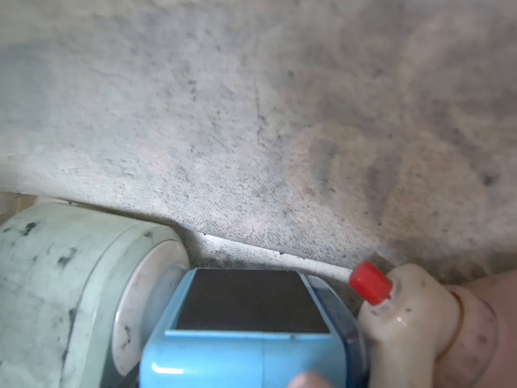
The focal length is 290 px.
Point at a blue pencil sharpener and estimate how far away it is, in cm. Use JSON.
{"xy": [247, 328], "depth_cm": 7.4}
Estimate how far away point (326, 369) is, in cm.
7.0
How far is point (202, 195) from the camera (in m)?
0.10
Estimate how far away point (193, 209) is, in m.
0.10
